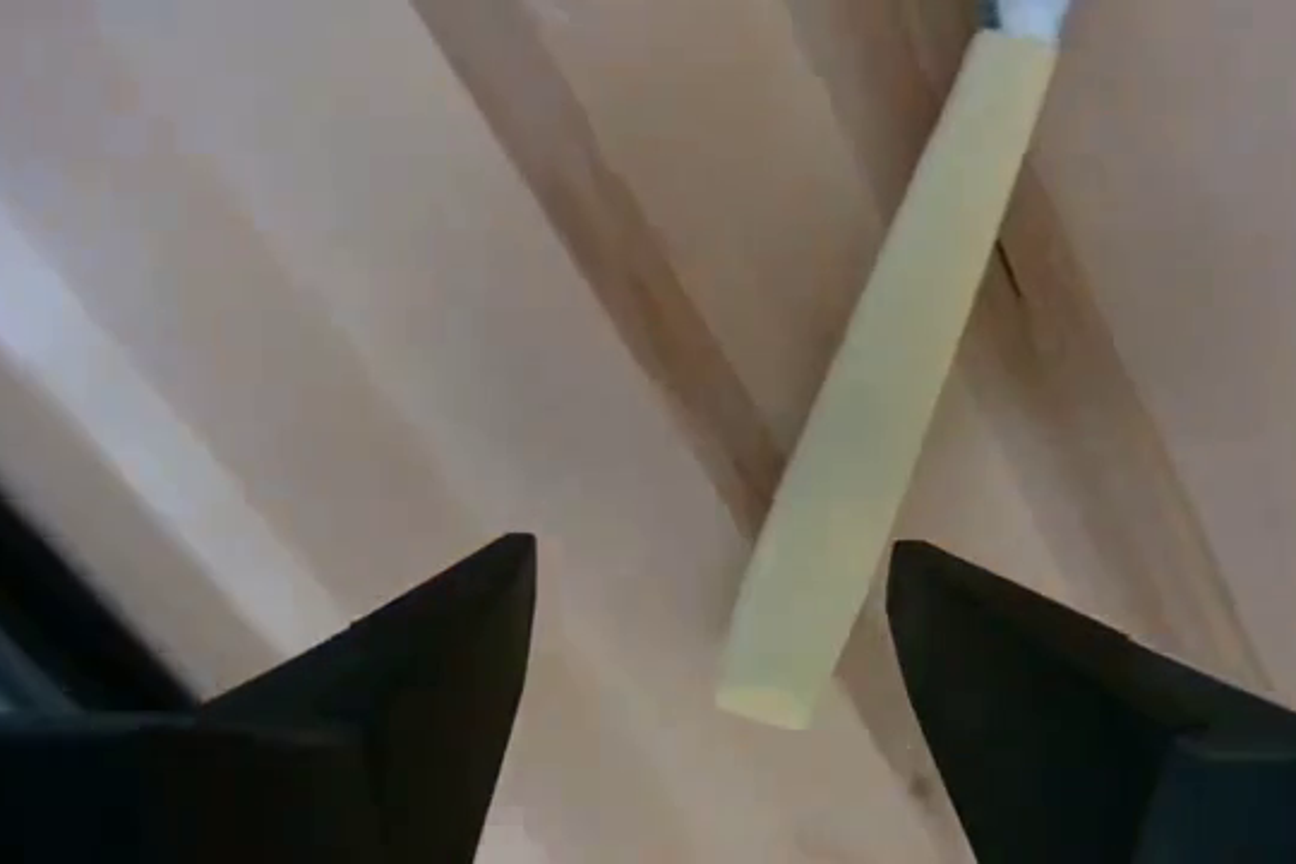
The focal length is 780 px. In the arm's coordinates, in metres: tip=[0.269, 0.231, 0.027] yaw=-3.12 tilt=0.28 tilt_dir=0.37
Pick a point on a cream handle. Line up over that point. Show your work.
Cream handle: at (879, 411)
Where the gripper would land: (746, 480)
Gap right in the image ~ 0.019 m
Gap up in the image ~ 0.022 m
Image right, in the arm's axes = (cos(yaw), sin(yaw)) = (cos(-3.12), sin(-3.12)) = (-1.000, -0.022)
Image up, in the arm's axes = (-sin(yaw), cos(yaw)) = (0.022, -1.000)
Move = gap right * image right + gap up * image up = 0.019 * (-1.000, -0.022) + 0.022 * (0.022, -1.000) = (-0.019, -0.022) m
New position = tip + move = (0.269, 0.231) + (-0.019, -0.022) = (0.250, 0.209) m
Distance to move = sqrt((-0.019)**2 + (-0.022)**2) = 0.029 m
Lined up already (within 0.02 m)? 0.029 >= 0.02, so no
